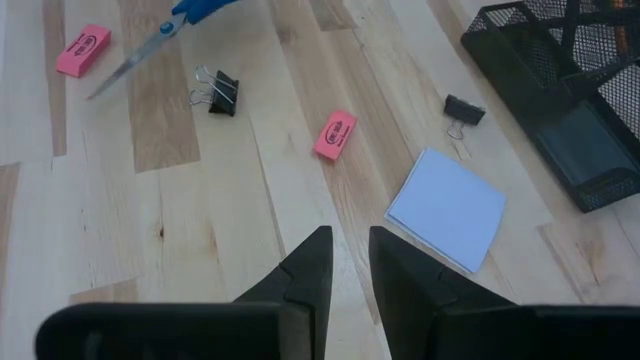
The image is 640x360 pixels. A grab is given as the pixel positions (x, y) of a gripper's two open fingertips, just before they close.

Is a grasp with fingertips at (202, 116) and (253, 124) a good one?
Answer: No

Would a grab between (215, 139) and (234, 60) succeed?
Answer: Yes

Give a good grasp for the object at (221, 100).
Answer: [[201, 94], [250, 100]]

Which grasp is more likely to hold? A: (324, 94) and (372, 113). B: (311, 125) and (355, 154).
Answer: B

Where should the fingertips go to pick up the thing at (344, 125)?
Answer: [[311, 125], [357, 148]]

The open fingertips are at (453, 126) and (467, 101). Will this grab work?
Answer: Yes

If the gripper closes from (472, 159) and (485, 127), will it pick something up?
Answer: No

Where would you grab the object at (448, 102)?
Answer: [[454, 134], [467, 93]]

